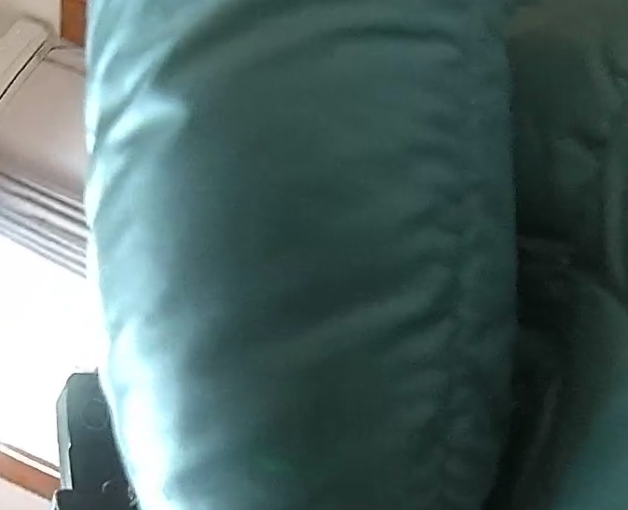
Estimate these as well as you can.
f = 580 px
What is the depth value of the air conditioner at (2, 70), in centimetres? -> I'd estimate 300.5 cm.
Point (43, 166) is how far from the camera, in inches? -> Depth: 117.7 in.
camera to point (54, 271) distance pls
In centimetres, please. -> Roughly 291.9 cm.
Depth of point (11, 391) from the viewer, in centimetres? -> Somewhere near 275.2 cm.
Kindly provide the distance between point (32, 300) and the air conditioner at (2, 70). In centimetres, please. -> Approximately 140.4 cm.
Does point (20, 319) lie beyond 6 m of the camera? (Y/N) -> N
